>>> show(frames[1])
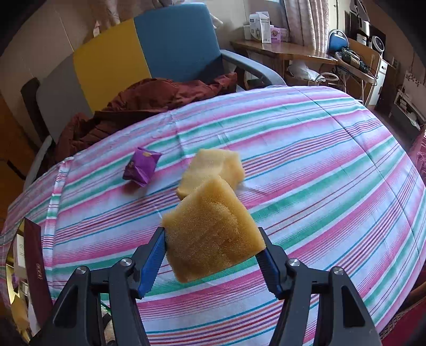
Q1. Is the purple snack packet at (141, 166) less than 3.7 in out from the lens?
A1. no

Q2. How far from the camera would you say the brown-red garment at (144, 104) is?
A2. about 15.4 in

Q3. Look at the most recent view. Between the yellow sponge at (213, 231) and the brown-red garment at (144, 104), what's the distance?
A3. about 17.1 in

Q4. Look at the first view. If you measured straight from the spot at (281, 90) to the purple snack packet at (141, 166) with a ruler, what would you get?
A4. about 14.5 in

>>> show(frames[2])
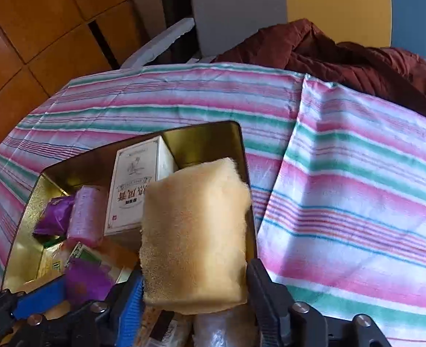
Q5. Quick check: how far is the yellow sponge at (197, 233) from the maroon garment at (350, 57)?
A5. about 18.5 in

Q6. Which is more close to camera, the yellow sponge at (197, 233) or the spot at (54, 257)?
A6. the yellow sponge at (197, 233)

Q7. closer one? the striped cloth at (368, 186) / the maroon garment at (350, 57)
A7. the striped cloth

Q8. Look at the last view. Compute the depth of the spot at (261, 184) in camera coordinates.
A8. about 8.5 in

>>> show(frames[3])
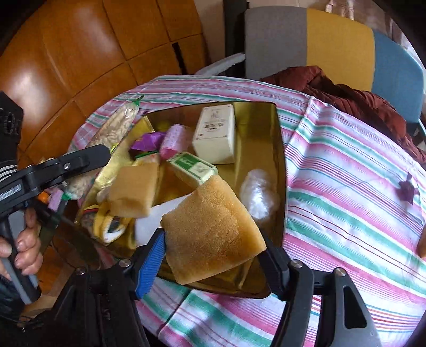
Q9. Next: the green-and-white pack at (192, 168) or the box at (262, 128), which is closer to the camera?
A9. the green-and-white pack

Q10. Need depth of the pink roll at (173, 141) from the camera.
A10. about 10.4 in

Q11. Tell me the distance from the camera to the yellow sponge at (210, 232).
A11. about 3.8 in

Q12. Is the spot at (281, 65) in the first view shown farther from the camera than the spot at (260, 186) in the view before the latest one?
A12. yes

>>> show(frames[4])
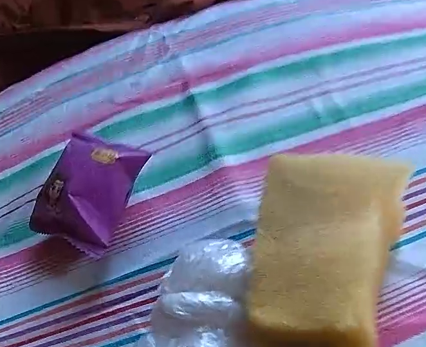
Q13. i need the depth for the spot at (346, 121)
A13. about 8.2 in

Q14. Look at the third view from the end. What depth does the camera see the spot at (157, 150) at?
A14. about 8.0 in

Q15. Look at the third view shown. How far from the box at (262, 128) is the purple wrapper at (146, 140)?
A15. about 8.6 in

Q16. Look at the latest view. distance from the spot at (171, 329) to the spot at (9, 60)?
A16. about 14.3 in

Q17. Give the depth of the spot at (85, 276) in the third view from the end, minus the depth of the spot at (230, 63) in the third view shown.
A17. -22.0 in

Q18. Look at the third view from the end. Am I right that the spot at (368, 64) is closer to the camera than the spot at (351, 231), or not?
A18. no

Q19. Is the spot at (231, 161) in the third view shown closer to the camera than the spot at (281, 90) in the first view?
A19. yes

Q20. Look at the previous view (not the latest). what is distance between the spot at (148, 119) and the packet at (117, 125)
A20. about 9.6 in

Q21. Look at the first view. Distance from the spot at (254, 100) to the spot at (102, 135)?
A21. about 16.7 in

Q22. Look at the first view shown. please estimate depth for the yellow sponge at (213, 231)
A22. about 3.7 in

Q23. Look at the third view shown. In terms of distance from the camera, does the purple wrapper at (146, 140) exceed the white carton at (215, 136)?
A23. yes

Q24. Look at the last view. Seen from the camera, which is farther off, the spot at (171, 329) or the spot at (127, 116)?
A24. the spot at (127, 116)

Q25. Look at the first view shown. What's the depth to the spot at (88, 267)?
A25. about 6.6 in

